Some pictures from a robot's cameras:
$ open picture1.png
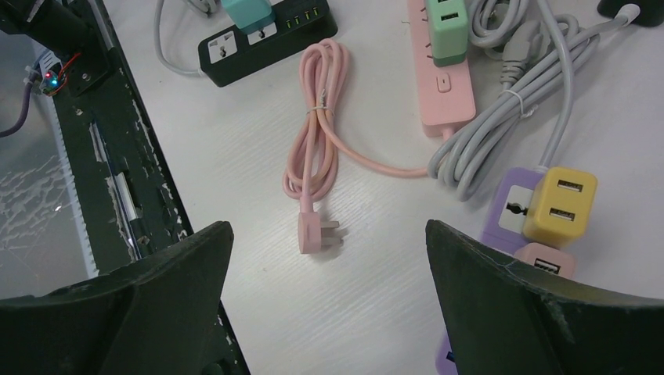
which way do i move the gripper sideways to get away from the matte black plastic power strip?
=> Right.
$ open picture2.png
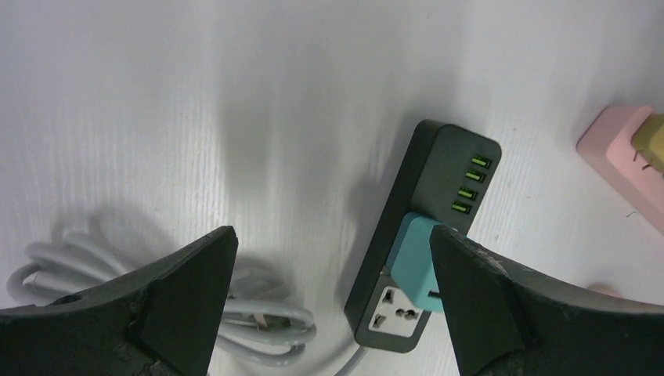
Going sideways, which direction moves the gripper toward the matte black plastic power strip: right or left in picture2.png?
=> Right.
